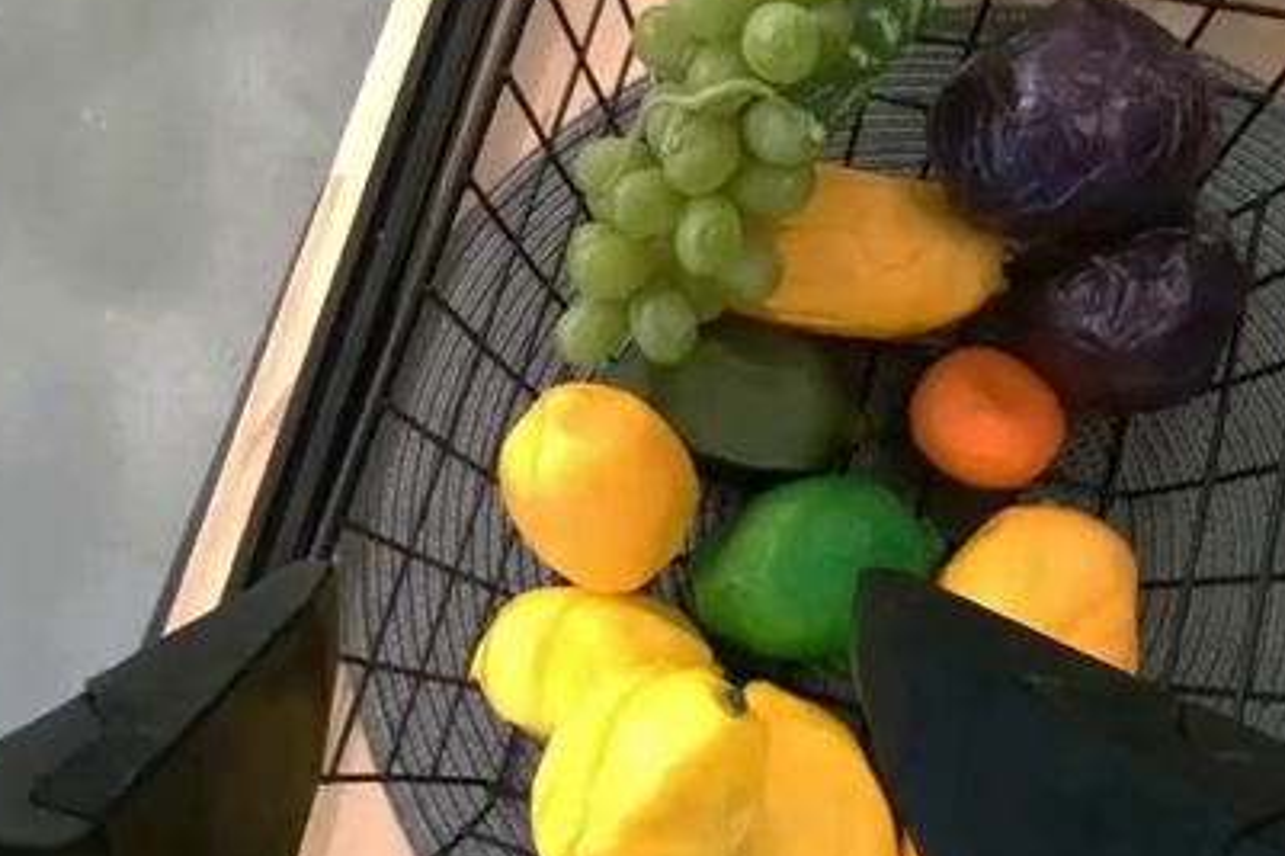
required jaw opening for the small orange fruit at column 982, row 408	43 millimetres
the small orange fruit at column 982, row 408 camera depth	295 millimetres
